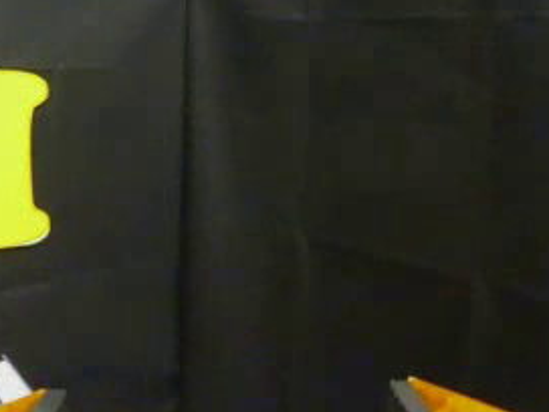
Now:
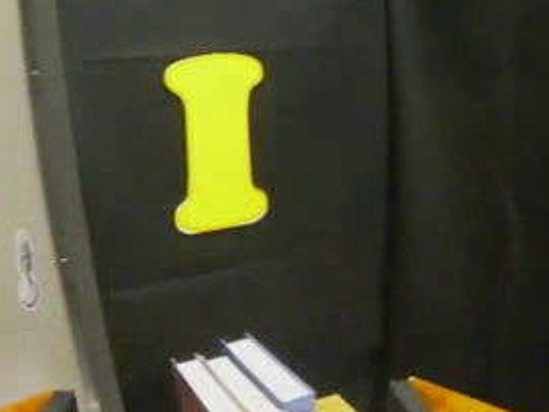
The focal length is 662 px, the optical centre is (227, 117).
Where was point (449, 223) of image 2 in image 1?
[239, 251]
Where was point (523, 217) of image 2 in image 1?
[311, 249]
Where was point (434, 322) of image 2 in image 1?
[228, 350]
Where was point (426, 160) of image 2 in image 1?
[217, 187]
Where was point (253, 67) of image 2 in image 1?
[38, 85]
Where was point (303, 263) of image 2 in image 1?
[90, 286]
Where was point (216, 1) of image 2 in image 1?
[9, 16]
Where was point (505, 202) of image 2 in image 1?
[293, 233]
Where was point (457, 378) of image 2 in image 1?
[253, 407]
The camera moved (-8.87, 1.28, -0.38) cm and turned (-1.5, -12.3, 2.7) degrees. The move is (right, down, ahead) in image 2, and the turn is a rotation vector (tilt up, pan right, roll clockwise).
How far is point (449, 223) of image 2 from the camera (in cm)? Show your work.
Same point in image 1: (239, 251)
Lens distortion: too large to triangulate
Depth by eye ≈ 84.0 cm
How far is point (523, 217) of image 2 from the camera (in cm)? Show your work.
Same point in image 1: (311, 249)
Lens distortion: too large to triangulate
Depth by eye ≈ 73.7 cm
